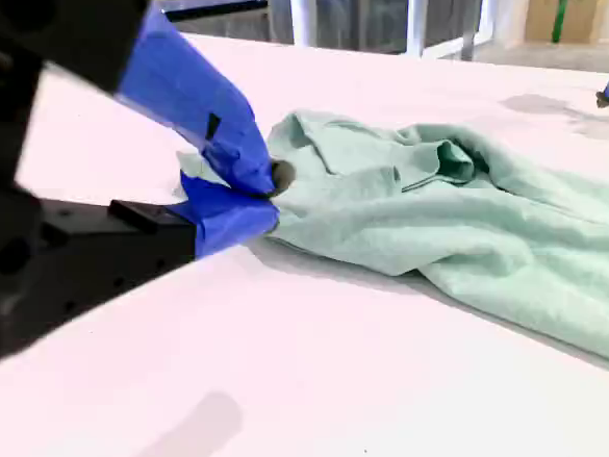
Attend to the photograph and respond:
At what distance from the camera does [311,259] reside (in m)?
0.221

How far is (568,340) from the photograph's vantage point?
164 millimetres

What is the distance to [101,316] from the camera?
0.191 meters

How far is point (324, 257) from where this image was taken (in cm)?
22.2

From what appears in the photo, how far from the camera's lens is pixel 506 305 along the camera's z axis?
0.178m

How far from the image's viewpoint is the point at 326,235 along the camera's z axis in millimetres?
212

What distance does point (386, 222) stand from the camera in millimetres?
211

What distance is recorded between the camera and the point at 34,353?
174mm

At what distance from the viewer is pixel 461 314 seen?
17.9 centimetres
